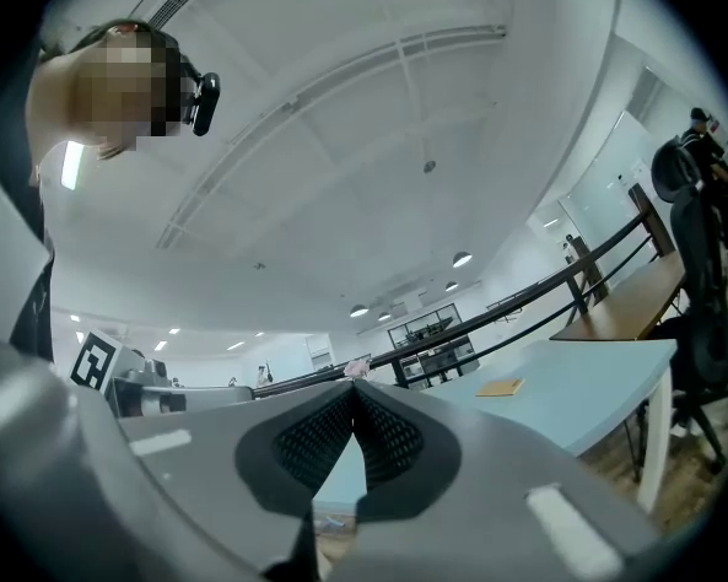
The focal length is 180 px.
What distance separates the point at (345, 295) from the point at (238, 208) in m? About 4.00 meters.
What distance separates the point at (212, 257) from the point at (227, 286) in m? About 0.66 meters.
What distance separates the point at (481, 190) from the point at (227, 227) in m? About 5.18 meters.
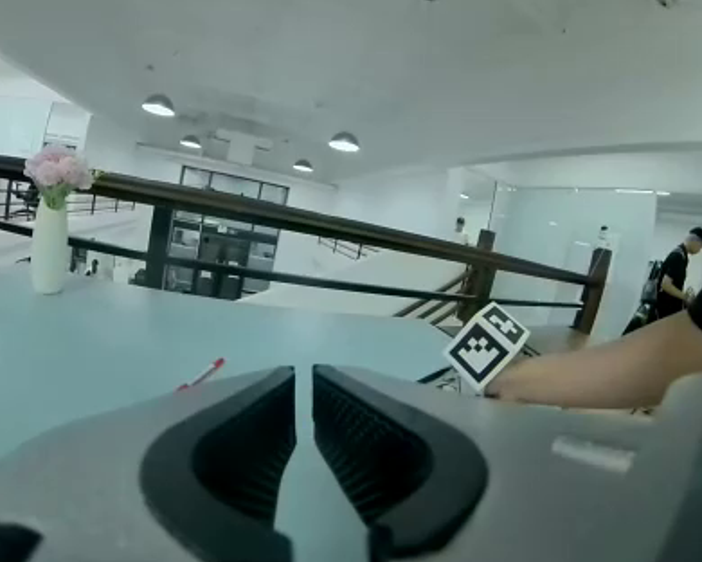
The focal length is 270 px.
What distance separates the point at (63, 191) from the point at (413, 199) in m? About 5.01 meters.
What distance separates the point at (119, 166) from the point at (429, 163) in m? About 6.35 meters.
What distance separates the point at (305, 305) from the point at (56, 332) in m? About 1.97 meters.
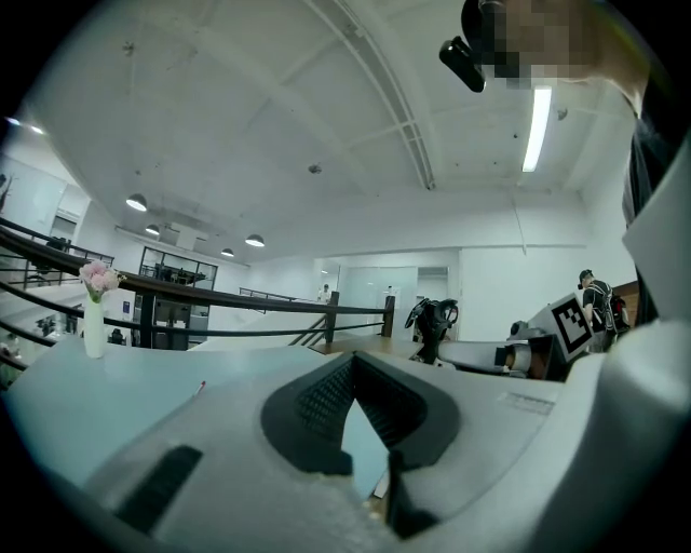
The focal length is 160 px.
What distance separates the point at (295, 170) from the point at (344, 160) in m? About 1.09 meters.
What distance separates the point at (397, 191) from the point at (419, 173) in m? About 0.77 meters.
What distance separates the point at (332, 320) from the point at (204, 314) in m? About 7.16 meters.
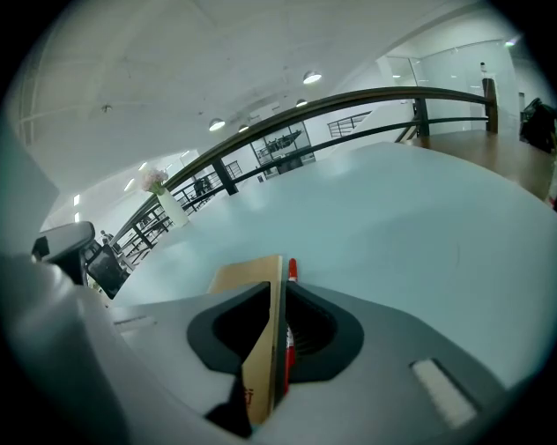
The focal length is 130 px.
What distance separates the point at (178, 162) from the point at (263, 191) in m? About 6.55 meters.
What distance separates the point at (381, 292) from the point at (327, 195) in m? About 0.21 meters.
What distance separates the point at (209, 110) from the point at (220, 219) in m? About 5.27 meters.
